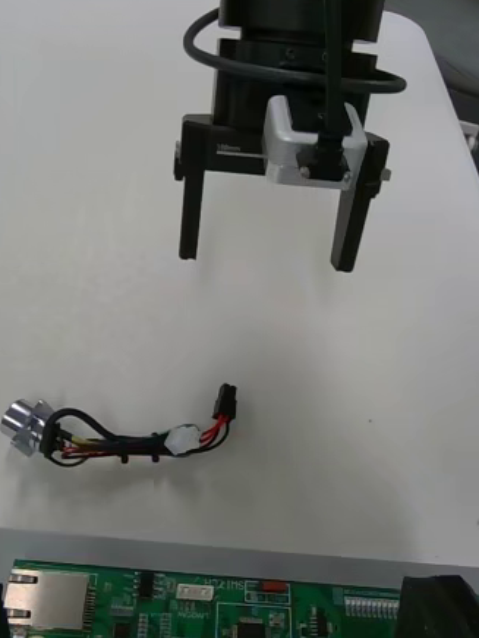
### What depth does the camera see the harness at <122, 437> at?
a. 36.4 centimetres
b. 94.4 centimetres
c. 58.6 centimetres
a

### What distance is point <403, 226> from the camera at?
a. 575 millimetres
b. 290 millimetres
a

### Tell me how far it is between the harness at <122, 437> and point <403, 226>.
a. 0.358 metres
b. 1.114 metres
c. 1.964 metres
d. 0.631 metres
a

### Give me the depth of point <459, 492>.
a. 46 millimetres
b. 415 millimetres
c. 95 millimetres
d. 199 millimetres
b

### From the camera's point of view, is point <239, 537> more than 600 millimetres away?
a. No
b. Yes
a

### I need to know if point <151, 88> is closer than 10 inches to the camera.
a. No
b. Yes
a

